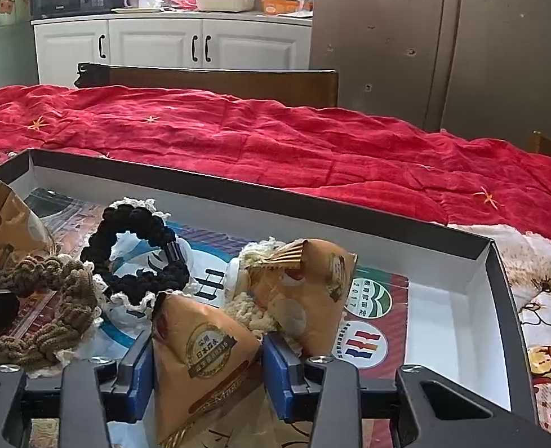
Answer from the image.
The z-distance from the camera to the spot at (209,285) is 0.21 meters.
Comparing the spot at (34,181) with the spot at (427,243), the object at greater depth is the spot at (34,181).
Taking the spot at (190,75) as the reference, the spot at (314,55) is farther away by 0.55 meters.
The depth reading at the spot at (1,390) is 0.07 meters.
